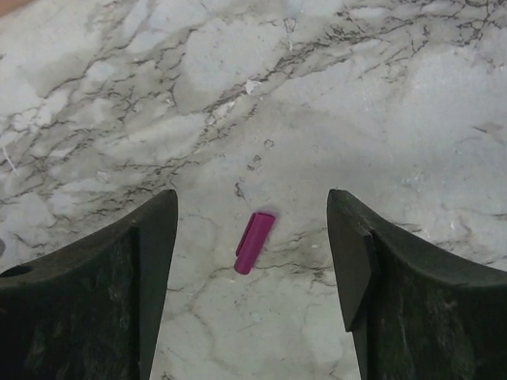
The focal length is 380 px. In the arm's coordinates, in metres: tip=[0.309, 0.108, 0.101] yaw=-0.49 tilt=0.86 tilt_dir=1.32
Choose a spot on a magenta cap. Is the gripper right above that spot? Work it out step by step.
Magenta cap: at (260, 221)
Going straight down, the gripper lands at: (293, 173)
Gap right in the picture ≈ -0.018 m
Gap up in the picture ≈ -0.029 m
Picture right, in the arm's axes = (cos(yaw), sin(yaw)) = (cos(-0.49), sin(-0.49)) = (0.882, -0.471)
Picture up, in the arm's axes = (-sin(yaw), cos(yaw)) = (0.471, 0.882)
Move = gap right · picture right + gap up · picture up = -0.018 · (0.882, -0.471) + (-0.029) · (0.471, 0.882) = (-0.030, -0.017) m
Goal = tip + move = (0.309, 0.108) + (-0.030, -0.017) = (0.279, 0.091) m
Distance to move = √((-0.030)² + (-0.017)²) = 0.034 m
Lined up (within 0.02 m)? 0.034 ≥ 0.02, so no
